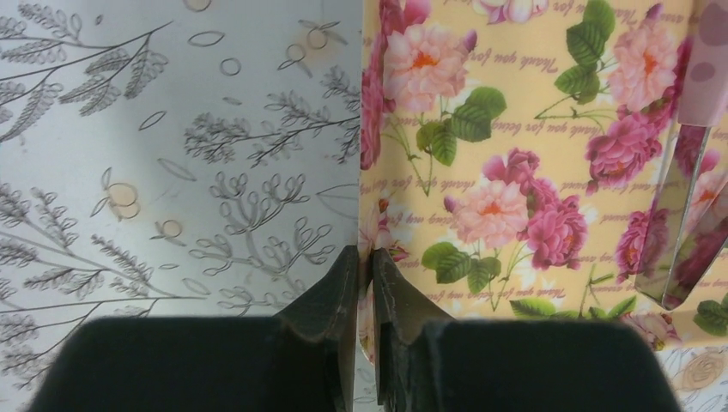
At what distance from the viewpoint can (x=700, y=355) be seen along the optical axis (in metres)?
0.208

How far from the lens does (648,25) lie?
0.441 ft

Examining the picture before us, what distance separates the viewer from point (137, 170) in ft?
0.428

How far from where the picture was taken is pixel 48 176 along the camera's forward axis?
0.126 meters

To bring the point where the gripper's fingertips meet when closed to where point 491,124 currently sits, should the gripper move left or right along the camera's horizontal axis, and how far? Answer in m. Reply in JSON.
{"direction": "right", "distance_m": 0.047}

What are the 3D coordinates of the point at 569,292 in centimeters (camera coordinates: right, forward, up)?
(9.1, 16.7, -3.7)

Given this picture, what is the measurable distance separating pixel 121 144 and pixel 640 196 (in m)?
0.203

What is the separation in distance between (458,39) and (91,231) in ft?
0.486

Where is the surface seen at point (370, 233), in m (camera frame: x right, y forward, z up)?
(0.001, 0.145, -0.009)

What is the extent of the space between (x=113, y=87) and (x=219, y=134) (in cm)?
3.6

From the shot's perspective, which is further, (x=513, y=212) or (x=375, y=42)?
(x=513, y=212)

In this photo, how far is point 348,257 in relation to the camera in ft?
0.421

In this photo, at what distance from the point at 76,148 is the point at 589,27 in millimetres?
184

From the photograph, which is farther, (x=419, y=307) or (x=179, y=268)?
(x=179, y=268)

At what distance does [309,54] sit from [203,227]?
0.244 ft

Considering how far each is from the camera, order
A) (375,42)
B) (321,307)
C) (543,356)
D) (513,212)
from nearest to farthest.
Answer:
(543,356)
(321,307)
(375,42)
(513,212)

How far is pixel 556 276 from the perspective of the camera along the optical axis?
163 mm

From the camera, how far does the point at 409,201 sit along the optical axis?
0.144m

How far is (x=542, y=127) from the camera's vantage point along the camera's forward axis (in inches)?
5.54

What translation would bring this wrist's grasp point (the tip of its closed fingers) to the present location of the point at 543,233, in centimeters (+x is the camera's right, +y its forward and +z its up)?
(7.5, 0.6, 0.8)

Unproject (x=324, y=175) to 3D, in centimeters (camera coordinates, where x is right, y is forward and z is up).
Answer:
(-1.7, 14.2, 1.3)

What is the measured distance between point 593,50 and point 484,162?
0.055 metres

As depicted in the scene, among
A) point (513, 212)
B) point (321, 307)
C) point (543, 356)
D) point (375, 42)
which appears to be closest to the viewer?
point (543, 356)

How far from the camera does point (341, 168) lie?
5.62 inches

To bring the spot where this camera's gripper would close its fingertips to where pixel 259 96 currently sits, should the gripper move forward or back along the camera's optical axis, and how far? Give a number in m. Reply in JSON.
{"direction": "back", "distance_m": 0.019}

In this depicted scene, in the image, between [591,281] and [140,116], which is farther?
[591,281]

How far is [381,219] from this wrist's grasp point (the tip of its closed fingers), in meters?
0.016
